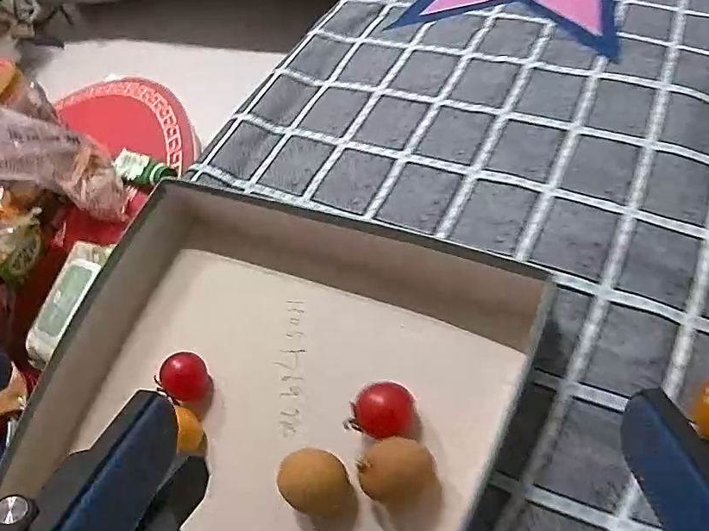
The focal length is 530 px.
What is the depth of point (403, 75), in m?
0.307
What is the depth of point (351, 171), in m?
0.276
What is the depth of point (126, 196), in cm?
61.0
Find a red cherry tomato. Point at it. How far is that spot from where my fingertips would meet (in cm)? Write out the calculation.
Where the fingertips would meet: pixel (401, 392), depth ~ 12.9 cm
Red cherry tomato: pixel (384, 409), depth ~ 18.1 cm
Forward = object depth - fingertip depth = 18.1 - 12.9 = 5.2 cm
Right of the fingertips ~ -0.6 cm
Down from the fingertips ~ 2.1 cm
Straight-line distance = sqrt(forward**2 + right**2 + down**2) = sqrt(5.2**2 + (-0.6)**2 + 2.1**2) = 5.6 cm
